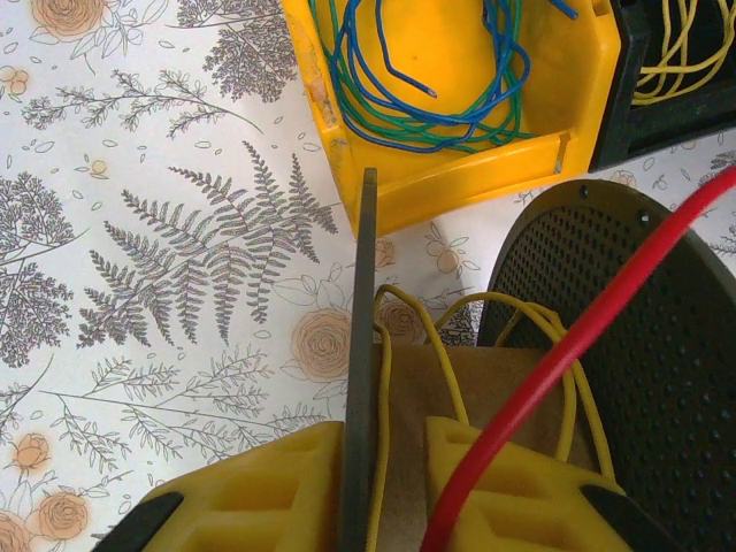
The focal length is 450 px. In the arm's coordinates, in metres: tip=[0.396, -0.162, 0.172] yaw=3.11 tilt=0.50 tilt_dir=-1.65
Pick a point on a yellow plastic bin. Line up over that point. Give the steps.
Yellow plastic bin: pixel (441, 46)
Going straight down, the gripper lands at: (380, 440)
Offset right in the image ≈ 0.041 m
Offset up in the image ≈ 0.166 m
Image right, in the arm's axes = (cos(yaw), sin(yaw)) = (cos(3.11), sin(3.11)) = (-1.000, 0.032)
Image up, in the arm's axes = (-sin(yaw), cos(yaw)) = (-0.032, -1.000)
Move = offset right × image right + offset up × image up = 0.041 × (-1.000, 0.032) + 0.166 × (-0.032, -1.000) = (-0.046, -0.165) m
New position = tip + move = (0.396, -0.162) + (-0.046, -0.165) = (0.350, -0.327) m
Length of the move = √((-0.046)² + (-0.165)²) = 0.171 m
Already lined up (within 0.02 m)? 0.171 ≥ 0.02, so no
